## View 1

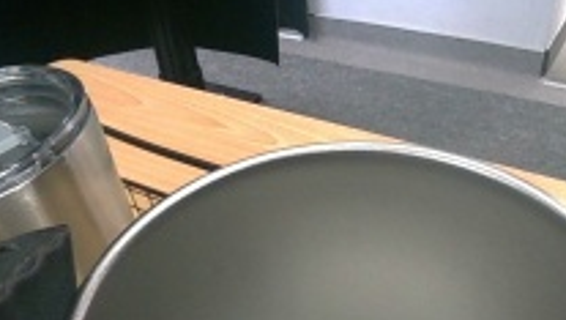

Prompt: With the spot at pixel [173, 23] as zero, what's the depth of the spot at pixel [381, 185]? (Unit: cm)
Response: About -147.7 cm.

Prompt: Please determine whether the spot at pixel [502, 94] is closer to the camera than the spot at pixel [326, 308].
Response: No.

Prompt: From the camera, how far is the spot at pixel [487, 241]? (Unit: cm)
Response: Its depth is about 9.7 cm.

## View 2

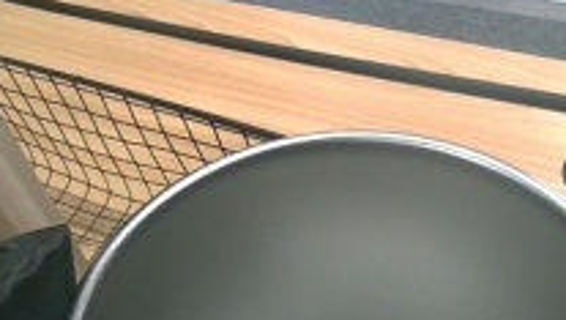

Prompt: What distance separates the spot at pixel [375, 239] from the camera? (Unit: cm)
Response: 10.4 cm or so.

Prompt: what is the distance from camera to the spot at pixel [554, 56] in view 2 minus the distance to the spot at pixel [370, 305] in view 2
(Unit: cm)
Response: I'd say 128.8 cm.

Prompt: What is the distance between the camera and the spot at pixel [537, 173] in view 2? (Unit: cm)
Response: Maybe 27.7 cm.

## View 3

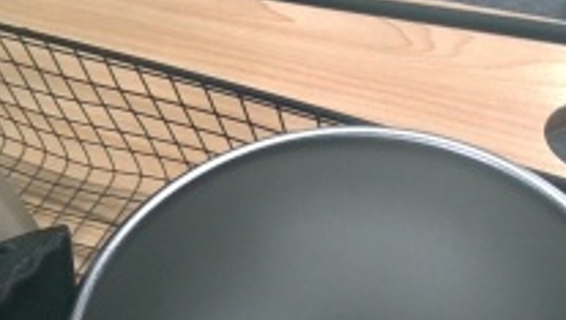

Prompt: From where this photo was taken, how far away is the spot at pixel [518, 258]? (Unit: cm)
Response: The depth is 9.4 cm.

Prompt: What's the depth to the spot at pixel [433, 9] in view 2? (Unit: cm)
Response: Maybe 160.7 cm.

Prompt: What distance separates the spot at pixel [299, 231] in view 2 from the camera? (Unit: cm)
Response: Depth: 10.4 cm.

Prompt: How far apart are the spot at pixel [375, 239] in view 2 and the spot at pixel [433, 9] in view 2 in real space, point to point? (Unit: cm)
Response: 160.4 cm

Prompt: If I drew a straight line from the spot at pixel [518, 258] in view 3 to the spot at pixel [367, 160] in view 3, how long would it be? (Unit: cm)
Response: That's roughly 2.9 cm.

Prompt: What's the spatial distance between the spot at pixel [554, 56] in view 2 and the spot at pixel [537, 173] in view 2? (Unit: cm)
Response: About 125.4 cm apart.

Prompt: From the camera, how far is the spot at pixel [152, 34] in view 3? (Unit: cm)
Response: Depth: 35.6 cm.

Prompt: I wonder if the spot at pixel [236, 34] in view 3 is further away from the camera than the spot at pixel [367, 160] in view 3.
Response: Yes.

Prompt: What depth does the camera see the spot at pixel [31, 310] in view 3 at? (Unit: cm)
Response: Somewhere near 7.4 cm.

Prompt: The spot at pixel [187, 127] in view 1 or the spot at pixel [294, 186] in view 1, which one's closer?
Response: That would be the spot at pixel [294, 186] in view 1.

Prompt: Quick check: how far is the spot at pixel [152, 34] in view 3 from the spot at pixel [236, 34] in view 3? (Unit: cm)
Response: Roughly 5.1 cm.

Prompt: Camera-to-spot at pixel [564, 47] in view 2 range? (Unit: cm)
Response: That's 141.5 cm.

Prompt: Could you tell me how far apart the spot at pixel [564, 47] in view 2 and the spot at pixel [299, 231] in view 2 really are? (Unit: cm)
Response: About 149.3 cm.

